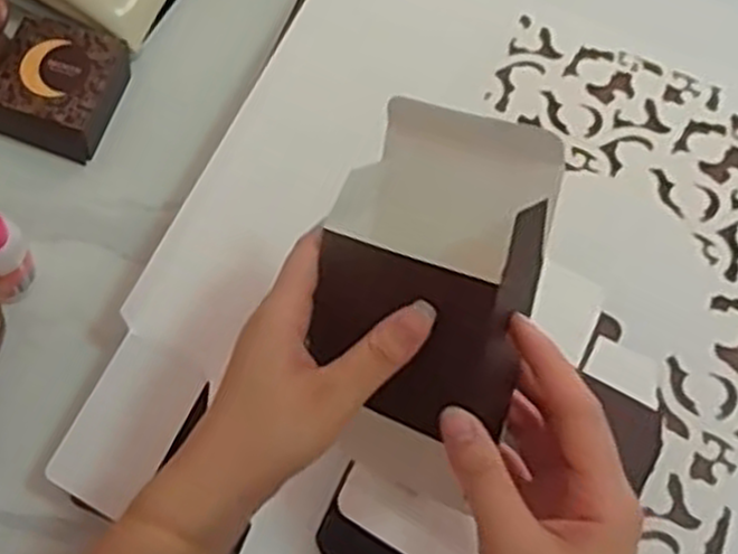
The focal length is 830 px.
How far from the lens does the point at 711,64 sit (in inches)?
27.62

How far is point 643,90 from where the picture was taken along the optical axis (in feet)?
2.21

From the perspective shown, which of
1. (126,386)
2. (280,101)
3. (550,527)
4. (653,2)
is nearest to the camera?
(550,527)

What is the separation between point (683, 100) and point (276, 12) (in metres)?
0.31

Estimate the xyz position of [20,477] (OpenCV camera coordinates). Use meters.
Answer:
(-0.220, 0.129, 0.506)

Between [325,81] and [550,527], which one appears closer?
[550,527]

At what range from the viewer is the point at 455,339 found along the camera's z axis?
0.39m

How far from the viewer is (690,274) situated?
24.47 inches

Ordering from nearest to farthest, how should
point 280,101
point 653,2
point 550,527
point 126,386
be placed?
point 550,527
point 126,386
point 280,101
point 653,2

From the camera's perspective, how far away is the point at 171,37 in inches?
25.80

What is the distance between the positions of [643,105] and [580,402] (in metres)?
0.35

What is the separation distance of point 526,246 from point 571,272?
19.8 centimetres

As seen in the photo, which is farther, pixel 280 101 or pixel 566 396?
pixel 280 101

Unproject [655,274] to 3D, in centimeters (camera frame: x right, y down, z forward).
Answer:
(17.5, -0.5, 61.7)

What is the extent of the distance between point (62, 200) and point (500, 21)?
36.4 cm

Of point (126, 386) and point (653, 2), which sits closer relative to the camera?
point (126, 386)

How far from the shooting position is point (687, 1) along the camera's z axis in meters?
0.72

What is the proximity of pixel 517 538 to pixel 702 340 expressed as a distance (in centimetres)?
27.3

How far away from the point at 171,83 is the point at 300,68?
11.6 centimetres

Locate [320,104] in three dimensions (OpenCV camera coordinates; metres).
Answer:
(-0.037, -0.124, 0.603)

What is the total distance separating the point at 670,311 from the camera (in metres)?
0.61

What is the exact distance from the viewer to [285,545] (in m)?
0.50

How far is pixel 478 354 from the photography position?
0.39m
